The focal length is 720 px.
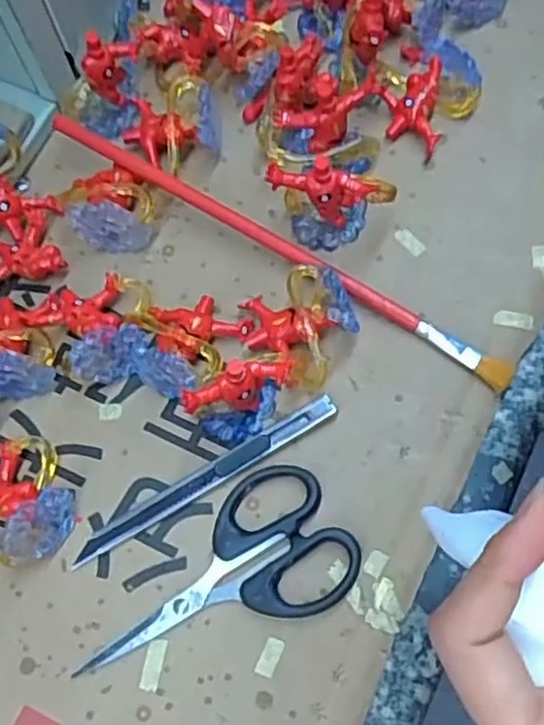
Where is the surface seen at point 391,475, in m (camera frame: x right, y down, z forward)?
(0.054, 0.051, 0.321)

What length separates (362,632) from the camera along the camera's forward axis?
0.295m

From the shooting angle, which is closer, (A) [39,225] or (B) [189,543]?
(B) [189,543]

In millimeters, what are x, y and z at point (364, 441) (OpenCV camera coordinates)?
(42, 36, 327)

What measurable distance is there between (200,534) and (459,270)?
0.180m

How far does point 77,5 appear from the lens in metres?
0.407

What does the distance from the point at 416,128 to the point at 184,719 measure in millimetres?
308

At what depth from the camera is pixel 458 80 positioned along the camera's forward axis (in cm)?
39.3

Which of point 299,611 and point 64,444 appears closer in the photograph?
point 299,611

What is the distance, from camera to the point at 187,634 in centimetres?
29.9

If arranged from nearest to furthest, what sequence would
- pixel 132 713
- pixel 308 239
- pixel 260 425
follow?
pixel 132 713, pixel 260 425, pixel 308 239

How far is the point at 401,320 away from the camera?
347mm

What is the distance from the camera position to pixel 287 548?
305 millimetres

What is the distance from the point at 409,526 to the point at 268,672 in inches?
3.45

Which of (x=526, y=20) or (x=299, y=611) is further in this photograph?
(x=526, y=20)

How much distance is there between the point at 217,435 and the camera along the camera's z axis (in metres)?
0.332

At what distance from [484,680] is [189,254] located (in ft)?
0.871

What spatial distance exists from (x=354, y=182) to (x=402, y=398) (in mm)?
101

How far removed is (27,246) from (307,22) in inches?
7.84

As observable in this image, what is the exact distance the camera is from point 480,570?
17.6 cm

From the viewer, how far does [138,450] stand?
33.7 centimetres

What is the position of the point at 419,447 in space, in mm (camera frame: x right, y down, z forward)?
(67, 39, 325)

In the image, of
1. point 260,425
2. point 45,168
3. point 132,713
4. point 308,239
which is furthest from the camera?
point 45,168
